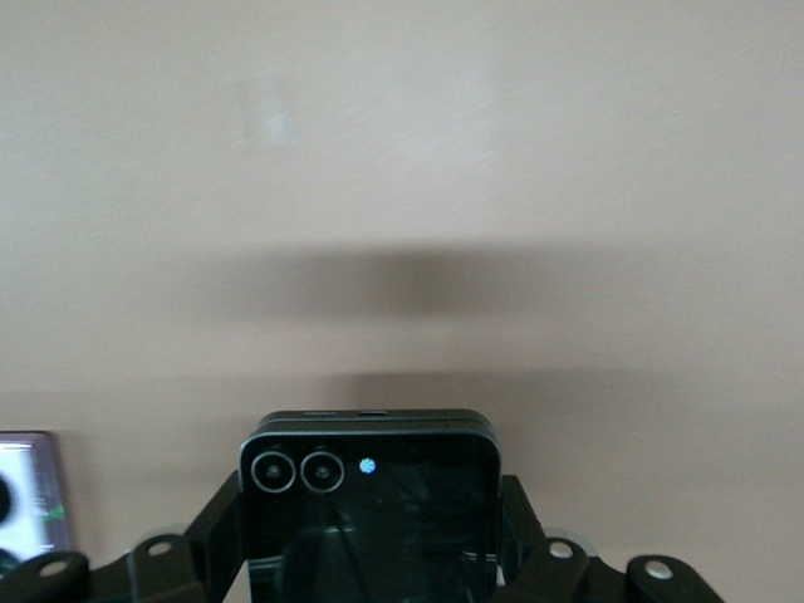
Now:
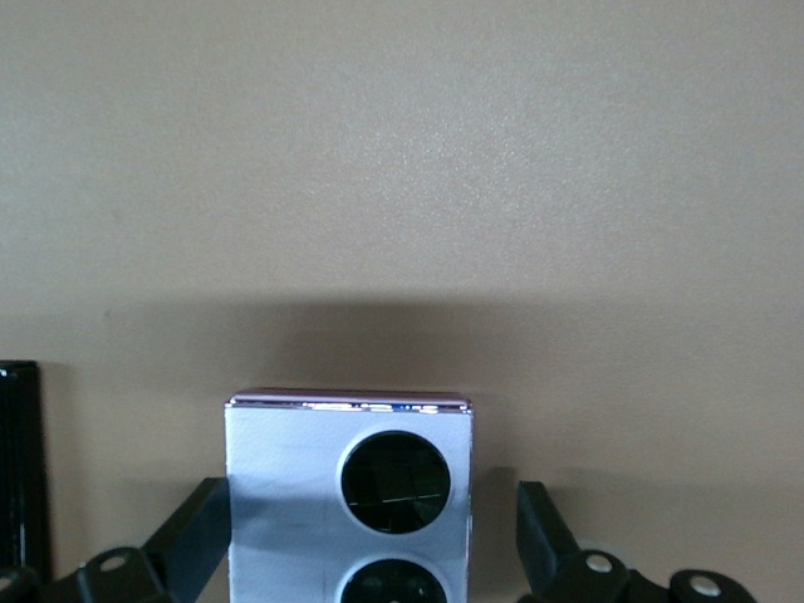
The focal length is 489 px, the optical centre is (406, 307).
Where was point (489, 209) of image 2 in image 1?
[38, 308]
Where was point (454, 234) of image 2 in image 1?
[19, 325]
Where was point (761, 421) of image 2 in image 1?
hidden
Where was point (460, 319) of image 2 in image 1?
[36, 382]
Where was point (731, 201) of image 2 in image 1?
[200, 296]
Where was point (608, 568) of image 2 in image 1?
on the gripper
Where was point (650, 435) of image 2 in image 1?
[178, 455]
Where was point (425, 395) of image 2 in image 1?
[18, 433]
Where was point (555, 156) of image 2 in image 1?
[75, 270]
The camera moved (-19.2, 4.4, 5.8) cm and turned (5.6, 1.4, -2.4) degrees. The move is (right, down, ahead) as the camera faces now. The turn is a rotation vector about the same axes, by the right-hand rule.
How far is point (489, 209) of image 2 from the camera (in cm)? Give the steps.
Match in image 1: (38, 308)
Lens distortion: small
Corrected for the turn = (38, 308) rotated by (-5.6, -1.4, 2.4) degrees = (17, 340)
Parallax in x = 17 - 489 = -472 px
Pixels from centre = 17 - 406 = -389 px
Depth = (focal length × move right - pixels from centre × move ahead) / parallax = (489 × (-19.2) - (-389) × 5.8) / (-472) = (-9388.8 - (-2256.2)) / (-472) = -7132.6 / (-472) = 15.1 cm
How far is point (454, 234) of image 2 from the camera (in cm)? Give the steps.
Match in image 1: (19, 325)
Lens distortion: small
Corrected for the turn = (19, 325) rotated by (-5.6, -1.4, 2.4) degrees = (-5, 357)
Parallax in x = -5 - 454 = -459 px
Pixels from centre = -5 - 406 = -411 px
Depth = (focal length × move right - pixels from centre × move ahead) / parallax = (489 × (-19.2) - (-411) × 5.8) / (-459) = (-9388.8 - (-2383.8)) / (-459) = -7005 / (-459) = 15.3 cm
